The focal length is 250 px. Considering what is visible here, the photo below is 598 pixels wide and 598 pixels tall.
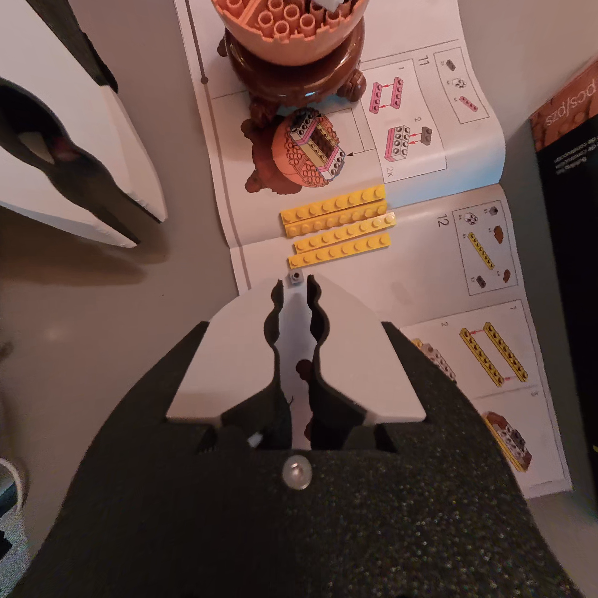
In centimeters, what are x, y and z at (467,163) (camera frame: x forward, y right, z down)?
(15.1, 10.2, -8.2)

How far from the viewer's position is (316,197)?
15.5 centimetres

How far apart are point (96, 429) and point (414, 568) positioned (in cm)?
20.3

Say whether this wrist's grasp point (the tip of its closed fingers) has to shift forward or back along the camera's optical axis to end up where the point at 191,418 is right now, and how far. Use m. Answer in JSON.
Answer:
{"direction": "back", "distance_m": 0.080}

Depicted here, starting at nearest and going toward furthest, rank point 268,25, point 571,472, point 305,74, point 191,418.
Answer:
point 191,418
point 268,25
point 305,74
point 571,472

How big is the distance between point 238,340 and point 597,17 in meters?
0.290

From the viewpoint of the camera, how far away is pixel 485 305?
159 mm

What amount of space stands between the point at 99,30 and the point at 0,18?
0.393 ft

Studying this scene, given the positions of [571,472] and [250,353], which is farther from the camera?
[571,472]

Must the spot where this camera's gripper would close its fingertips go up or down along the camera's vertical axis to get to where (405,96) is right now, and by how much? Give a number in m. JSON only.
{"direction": "up", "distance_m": 0.119}

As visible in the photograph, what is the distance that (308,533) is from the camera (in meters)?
0.042

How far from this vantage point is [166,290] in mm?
165

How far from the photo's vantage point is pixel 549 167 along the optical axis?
151 millimetres

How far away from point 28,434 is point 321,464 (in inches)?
8.84

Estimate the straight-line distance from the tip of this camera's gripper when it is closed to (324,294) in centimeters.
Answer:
3.8

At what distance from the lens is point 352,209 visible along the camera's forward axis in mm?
156

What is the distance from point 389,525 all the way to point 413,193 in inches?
6.50

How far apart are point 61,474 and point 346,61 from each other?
12.11 inches

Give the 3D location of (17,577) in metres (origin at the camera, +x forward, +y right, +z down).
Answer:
(0.168, -0.189, 0.187)

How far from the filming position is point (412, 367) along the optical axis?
7.6 centimetres

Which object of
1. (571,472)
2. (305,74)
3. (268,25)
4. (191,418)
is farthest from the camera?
(571,472)

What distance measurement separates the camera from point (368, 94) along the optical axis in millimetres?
162

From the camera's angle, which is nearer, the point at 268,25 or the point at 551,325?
the point at 268,25

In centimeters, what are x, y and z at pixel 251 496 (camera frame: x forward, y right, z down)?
(4.6, -0.9, 3.6)

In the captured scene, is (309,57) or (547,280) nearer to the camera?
(309,57)

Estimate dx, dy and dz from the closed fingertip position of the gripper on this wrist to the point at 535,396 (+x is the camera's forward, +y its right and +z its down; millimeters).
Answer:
(14, 150, 71)

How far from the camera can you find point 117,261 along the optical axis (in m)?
0.166
